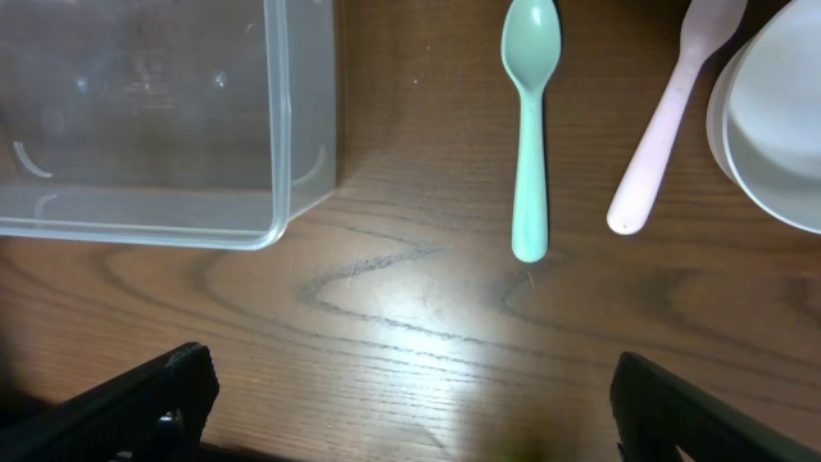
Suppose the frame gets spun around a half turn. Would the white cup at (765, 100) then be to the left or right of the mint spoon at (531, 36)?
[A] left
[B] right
A

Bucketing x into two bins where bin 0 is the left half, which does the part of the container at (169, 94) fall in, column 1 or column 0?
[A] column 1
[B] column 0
B

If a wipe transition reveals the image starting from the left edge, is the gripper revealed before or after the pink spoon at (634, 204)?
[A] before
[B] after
A

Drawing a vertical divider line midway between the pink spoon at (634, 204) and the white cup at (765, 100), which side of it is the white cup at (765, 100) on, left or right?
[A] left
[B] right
B

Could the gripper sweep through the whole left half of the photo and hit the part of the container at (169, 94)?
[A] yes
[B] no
A

